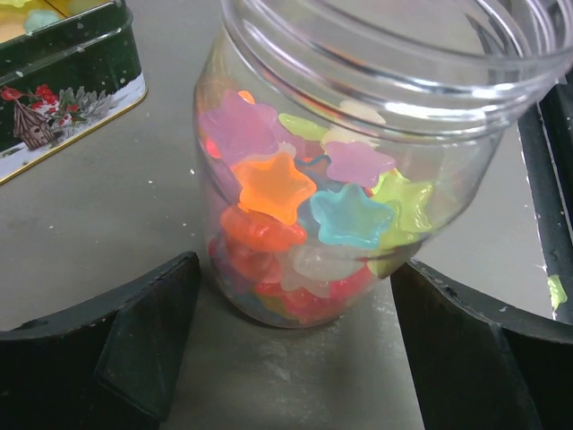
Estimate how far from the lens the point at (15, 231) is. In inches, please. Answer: 5.8 inches
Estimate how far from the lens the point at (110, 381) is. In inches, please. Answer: 3.1 inches
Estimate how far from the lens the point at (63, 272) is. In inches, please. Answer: 5.6 inches
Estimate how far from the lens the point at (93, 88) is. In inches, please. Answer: 6.5 inches
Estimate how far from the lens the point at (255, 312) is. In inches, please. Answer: 5.2 inches
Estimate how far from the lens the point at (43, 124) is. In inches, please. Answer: 6.1 inches
